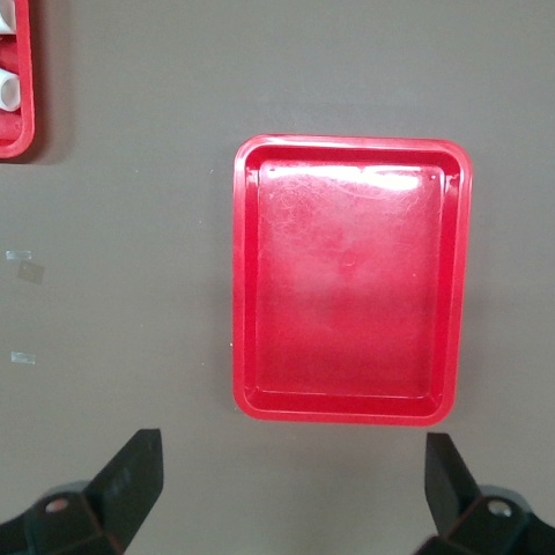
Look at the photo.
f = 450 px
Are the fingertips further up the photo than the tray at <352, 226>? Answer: no
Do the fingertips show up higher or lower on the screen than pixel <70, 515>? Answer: higher
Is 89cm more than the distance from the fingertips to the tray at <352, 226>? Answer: yes
